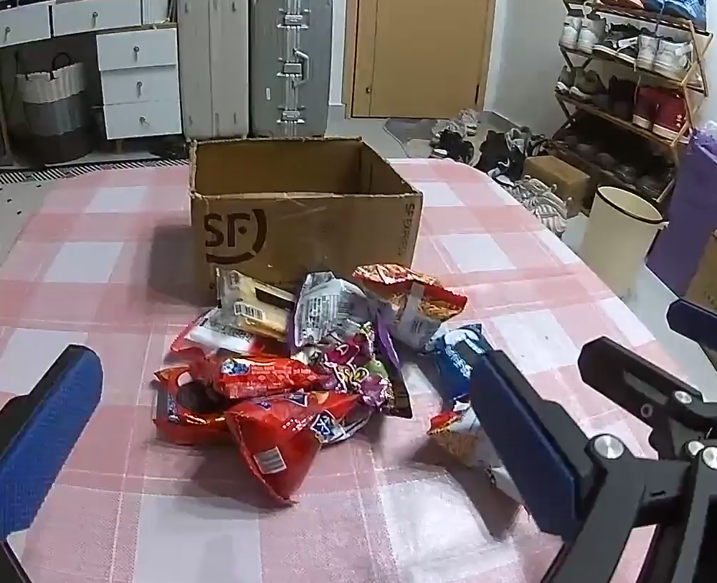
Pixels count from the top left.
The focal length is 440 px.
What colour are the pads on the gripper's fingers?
The pads on the gripper's fingers are blue.
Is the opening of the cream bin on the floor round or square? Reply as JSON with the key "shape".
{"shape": "round"}
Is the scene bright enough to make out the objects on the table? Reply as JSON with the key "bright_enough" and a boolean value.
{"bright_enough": true}
depth of the white drawer desk near x=125, y=59
6.1 feet.
